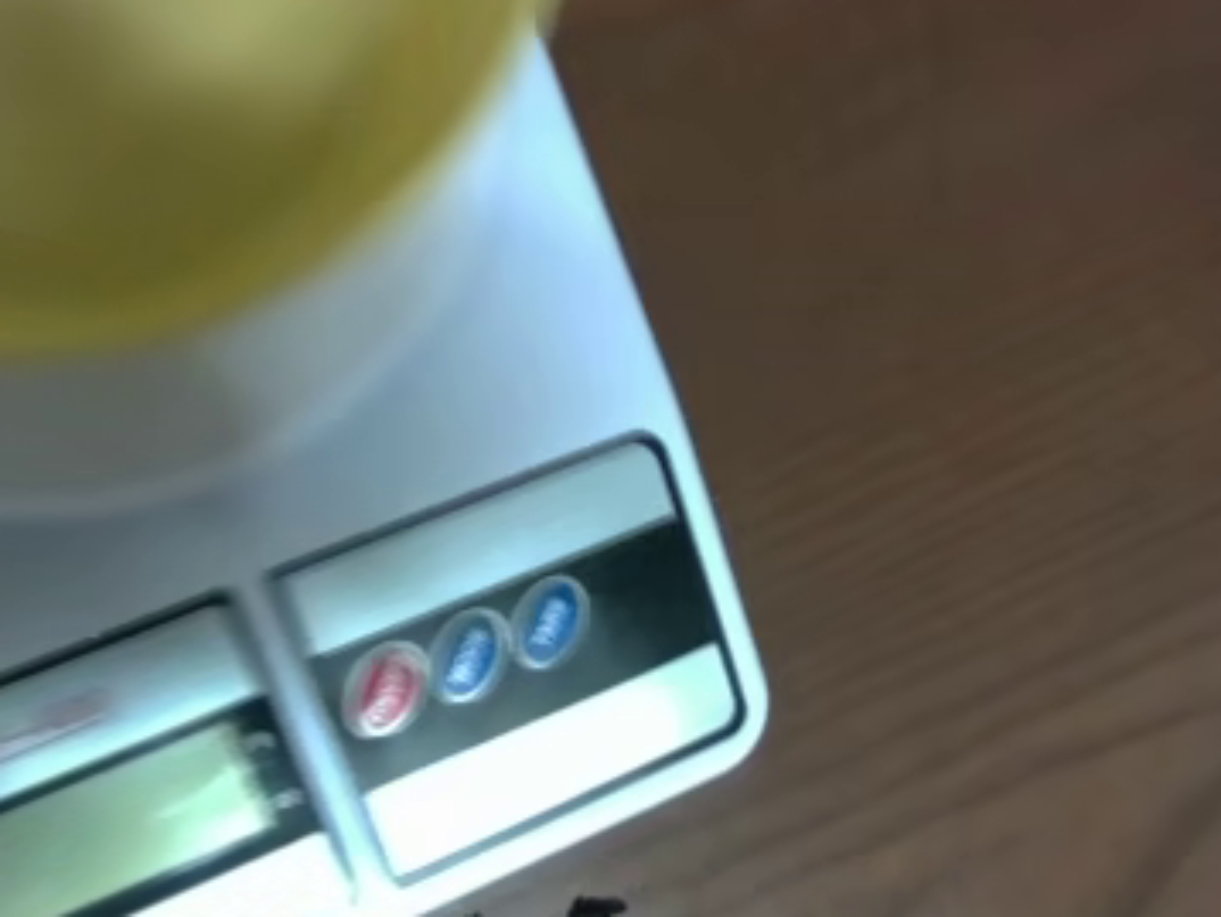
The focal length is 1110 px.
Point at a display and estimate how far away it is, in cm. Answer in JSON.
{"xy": [121, 830], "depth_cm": 16.7}
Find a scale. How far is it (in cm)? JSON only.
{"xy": [114, 751], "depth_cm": 16.5}
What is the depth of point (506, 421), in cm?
17.9
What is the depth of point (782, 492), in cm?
21.5
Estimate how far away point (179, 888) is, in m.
0.170
